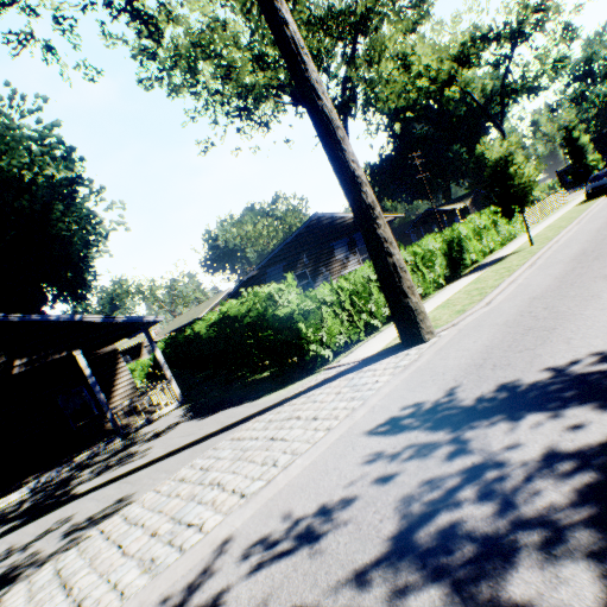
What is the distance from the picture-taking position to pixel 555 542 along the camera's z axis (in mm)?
2554

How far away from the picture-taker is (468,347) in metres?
7.47

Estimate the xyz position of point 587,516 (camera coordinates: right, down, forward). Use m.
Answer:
(2.17, 1.62, 2.64)

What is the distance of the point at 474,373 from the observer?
6083mm

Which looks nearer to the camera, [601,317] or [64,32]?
[601,317]

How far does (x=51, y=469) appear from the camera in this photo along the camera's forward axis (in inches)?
538

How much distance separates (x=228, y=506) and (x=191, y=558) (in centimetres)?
90

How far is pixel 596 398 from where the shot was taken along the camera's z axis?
13.1 ft

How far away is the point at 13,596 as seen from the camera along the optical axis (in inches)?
217

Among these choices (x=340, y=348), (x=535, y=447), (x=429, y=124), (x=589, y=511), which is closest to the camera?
(x=589, y=511)

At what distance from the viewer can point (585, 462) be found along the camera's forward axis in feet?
10.4

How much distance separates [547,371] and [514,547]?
10.4ft

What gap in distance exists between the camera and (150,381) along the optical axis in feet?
124

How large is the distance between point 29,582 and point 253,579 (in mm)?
4519

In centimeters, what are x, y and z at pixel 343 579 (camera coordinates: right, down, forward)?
(35, 239, 310)

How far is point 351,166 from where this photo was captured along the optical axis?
9148 mm

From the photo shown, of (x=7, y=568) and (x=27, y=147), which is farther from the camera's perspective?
(x=27, y=147)

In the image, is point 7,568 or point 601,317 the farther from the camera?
point 7,568

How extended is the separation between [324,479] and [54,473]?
11905 mm

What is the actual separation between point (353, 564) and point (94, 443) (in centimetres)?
1517

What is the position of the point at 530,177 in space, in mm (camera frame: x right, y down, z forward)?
(9846, -5386, 16283)

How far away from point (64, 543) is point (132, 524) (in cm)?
171

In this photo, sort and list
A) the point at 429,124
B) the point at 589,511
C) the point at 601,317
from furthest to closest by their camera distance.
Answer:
the point at 429,124, the point at 601,317, the point at 589,511
